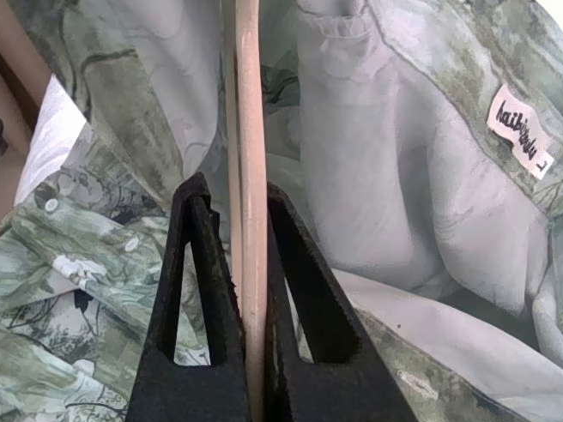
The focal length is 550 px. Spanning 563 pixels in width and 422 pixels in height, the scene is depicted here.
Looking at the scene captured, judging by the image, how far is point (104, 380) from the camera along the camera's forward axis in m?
0.327

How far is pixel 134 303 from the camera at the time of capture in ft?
1.119

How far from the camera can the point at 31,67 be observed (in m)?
1.574

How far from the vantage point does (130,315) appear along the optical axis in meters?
0.343

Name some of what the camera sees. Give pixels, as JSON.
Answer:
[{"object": "green shirt", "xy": [411, 187]}, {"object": "cream hanger", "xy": [251, 75]}]

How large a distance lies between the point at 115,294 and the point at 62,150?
0.848 feet

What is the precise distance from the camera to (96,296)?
359 mm

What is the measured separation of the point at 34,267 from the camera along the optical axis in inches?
15.46

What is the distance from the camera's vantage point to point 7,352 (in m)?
0.349

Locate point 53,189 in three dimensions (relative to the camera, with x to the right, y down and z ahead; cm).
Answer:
(-19.8, -1.9, 44.8)

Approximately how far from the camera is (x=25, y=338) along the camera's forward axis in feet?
1.180

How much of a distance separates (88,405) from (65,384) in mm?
33

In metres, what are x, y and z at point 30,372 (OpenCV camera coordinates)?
(-0.165, 0.107, 0.335)

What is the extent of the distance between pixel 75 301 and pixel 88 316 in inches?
0.75
